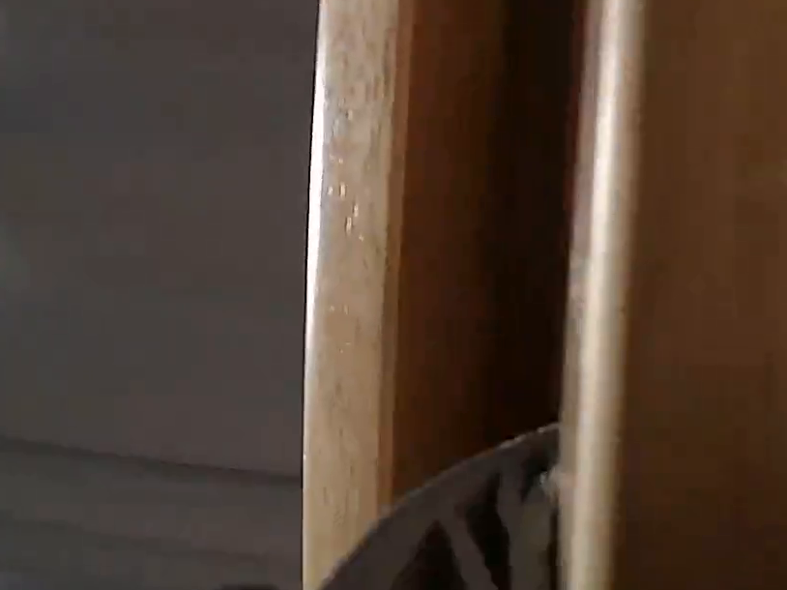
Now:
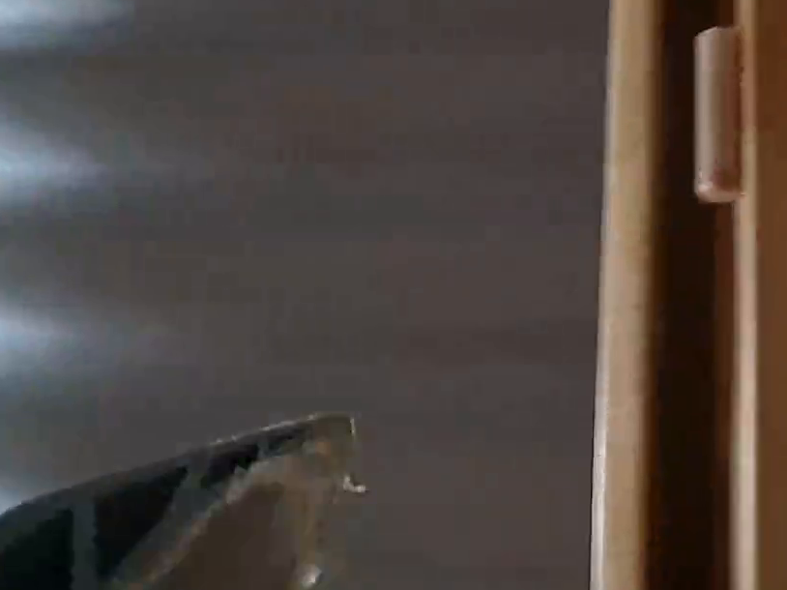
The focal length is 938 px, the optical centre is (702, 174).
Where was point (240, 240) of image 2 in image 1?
out of view
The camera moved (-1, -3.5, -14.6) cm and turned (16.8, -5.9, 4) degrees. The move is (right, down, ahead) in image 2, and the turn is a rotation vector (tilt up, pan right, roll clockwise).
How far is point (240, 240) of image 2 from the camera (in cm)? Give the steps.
Same point in image 1: out of view, so can't triangulate
Depth ≈ 115.8 cm
